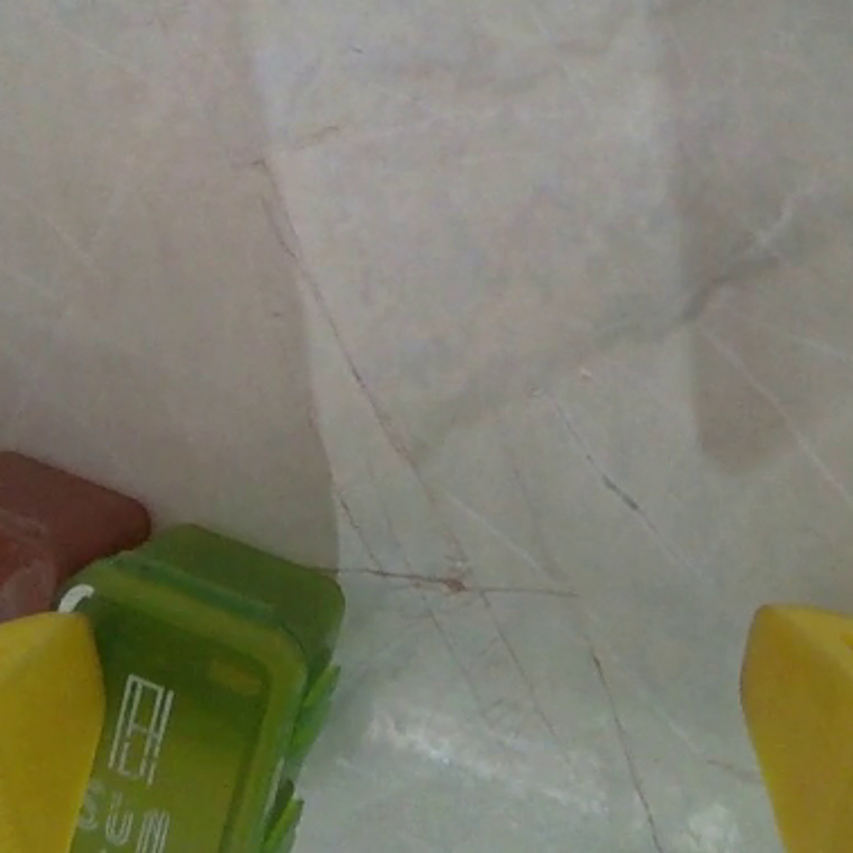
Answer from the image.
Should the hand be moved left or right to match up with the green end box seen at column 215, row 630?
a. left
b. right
a

